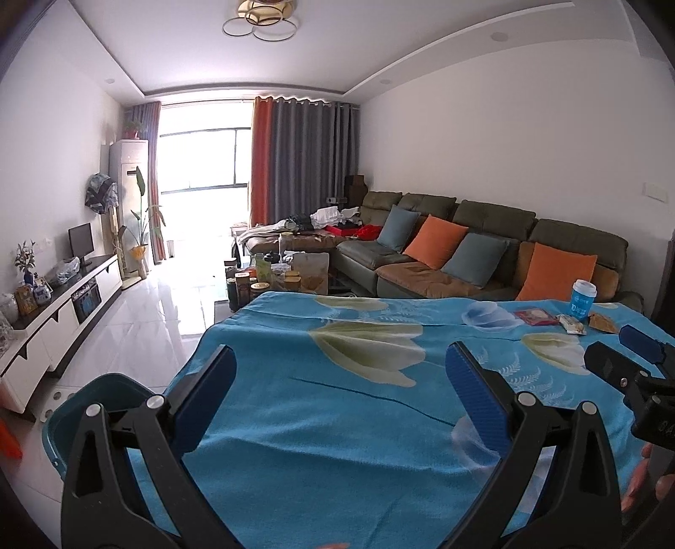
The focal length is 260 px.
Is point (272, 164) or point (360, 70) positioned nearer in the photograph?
point (360, 70)

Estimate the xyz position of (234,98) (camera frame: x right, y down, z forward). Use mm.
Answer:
(-1616, -2634, 3065)

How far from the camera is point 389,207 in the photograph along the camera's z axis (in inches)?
109.37

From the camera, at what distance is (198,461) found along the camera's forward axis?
0.447ft

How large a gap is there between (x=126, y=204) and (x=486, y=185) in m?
3.910

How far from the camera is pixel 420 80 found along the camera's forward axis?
2.373 metres

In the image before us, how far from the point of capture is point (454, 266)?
165.5 centimetres

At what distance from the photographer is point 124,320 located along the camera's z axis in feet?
5.362

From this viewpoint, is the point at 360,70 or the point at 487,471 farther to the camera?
the point at 360,70

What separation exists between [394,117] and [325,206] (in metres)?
1.716

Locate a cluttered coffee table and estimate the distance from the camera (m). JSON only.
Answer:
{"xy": [278, 278], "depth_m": 1.105}

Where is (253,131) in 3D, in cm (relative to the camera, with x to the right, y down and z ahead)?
(-125.3, -203.0, 320.7)

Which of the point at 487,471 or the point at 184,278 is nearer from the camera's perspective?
the point at 487,471

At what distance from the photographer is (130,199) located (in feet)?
7.818

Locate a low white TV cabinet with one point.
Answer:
(63, 312)

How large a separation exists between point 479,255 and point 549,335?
136.7cm

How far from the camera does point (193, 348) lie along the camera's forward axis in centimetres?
146.3

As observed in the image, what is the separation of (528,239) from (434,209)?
3.152 feet

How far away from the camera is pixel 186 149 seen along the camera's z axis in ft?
10.348
